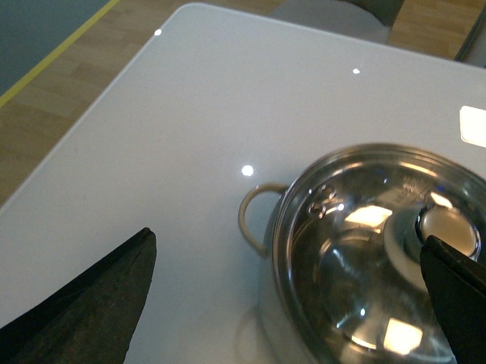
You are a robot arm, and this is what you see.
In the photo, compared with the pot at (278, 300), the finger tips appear higher.
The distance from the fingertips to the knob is 16.8 cm.
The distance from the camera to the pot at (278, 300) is 25.5 cm.
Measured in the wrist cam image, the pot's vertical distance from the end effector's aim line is 14.4 cm down.
